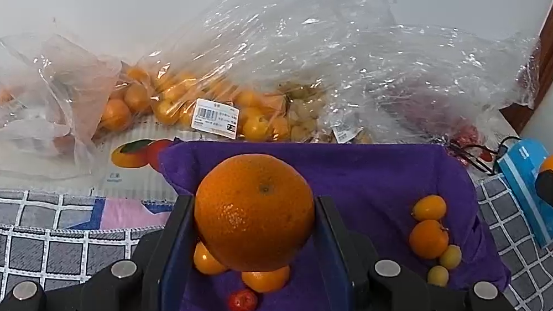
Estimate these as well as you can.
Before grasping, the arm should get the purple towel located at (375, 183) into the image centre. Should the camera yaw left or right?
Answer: right
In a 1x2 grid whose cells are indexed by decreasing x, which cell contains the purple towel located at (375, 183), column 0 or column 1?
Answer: column 0
